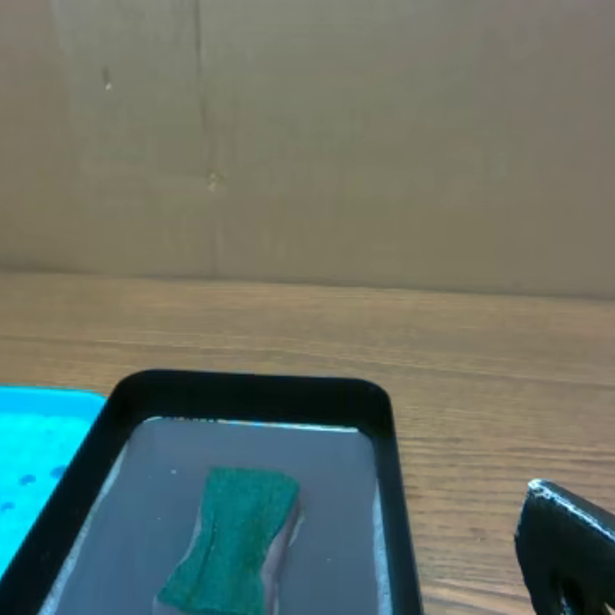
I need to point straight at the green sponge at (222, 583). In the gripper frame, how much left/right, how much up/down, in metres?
The gripper should go 0.013 m left and 0.158 m down.
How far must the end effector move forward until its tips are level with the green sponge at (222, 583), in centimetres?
11.2 cm forward.
